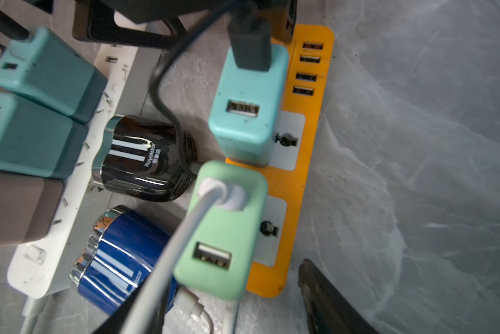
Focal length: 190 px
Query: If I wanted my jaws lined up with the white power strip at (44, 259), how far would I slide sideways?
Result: 13.5 centimeters left
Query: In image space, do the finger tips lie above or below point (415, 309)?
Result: Above
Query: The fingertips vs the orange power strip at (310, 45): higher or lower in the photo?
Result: Lower
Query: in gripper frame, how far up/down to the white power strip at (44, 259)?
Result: 2.7 centimeters down
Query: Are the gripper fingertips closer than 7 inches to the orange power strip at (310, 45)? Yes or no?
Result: Yes
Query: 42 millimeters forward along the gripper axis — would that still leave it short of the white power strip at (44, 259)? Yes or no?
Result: No
